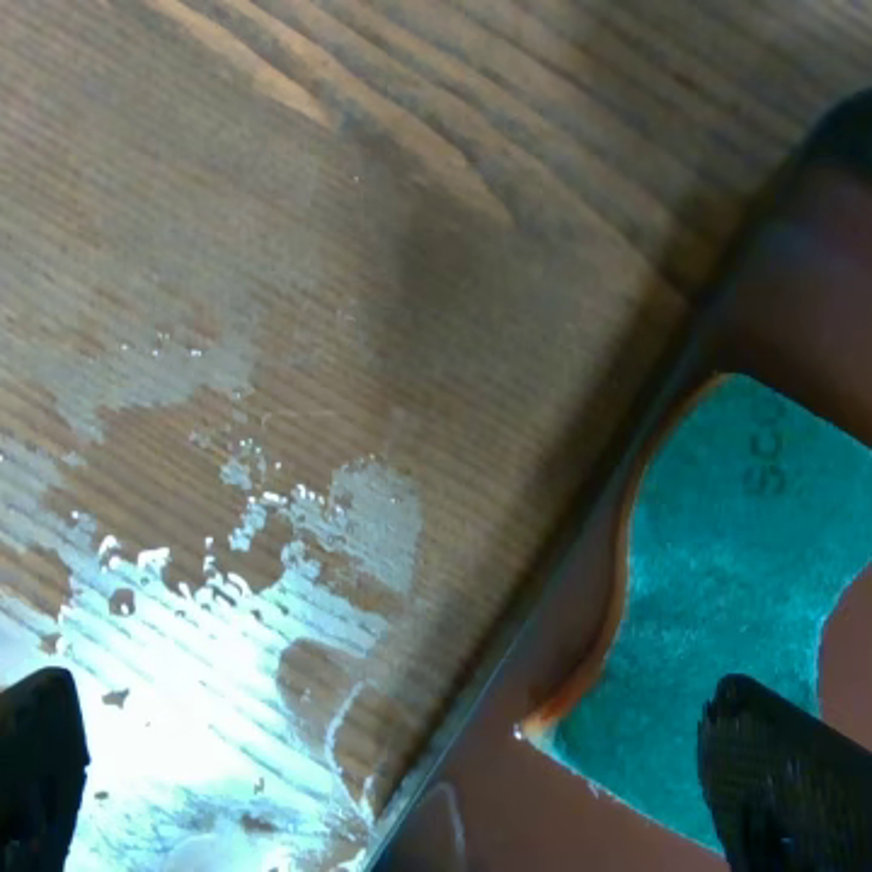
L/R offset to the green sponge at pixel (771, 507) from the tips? Close to 10.0 centimetres right.
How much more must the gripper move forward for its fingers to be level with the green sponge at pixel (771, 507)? 10.6 centimetres from the fingertips.
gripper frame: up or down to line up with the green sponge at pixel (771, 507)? Shift down.
